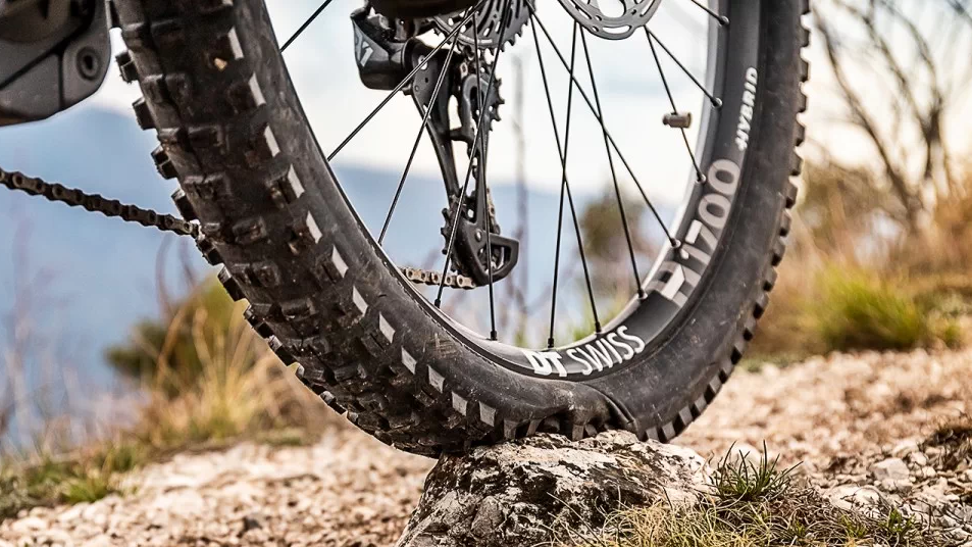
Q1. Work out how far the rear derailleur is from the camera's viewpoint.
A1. 120 centimeters

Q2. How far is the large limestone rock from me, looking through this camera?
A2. 109 centimeters

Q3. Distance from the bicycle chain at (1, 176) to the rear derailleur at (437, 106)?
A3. 33 centimeters

